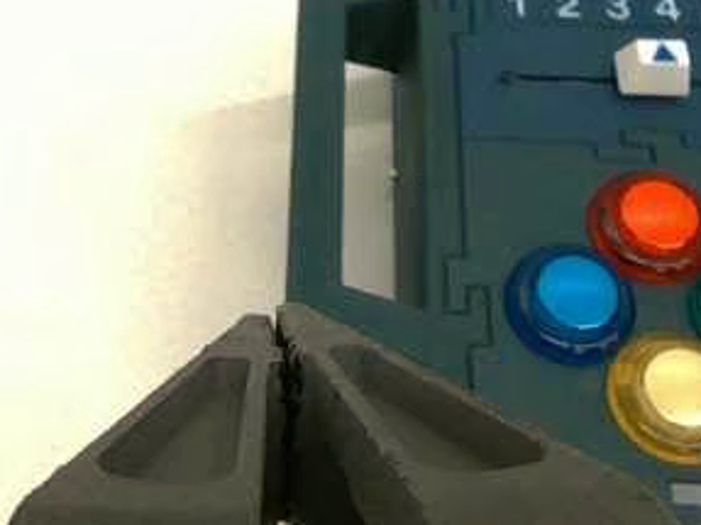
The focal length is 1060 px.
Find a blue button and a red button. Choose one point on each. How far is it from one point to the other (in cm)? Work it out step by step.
Blue button: at (562, 296), depth ≈ 26.5 cm
Red button: at (650, 218), depth ≈ 27.5 cm
Gap in the image plane ≈ 3.3 cm
Depth gap = 27.5 - 26.5 = 1.0 cm
Total distance = √(gap in the image plane² + depth gap²) = √(3.3² + 1.0²) = 3.4 cm
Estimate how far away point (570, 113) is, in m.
0.30
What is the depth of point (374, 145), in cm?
39.1
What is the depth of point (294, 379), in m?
0.12
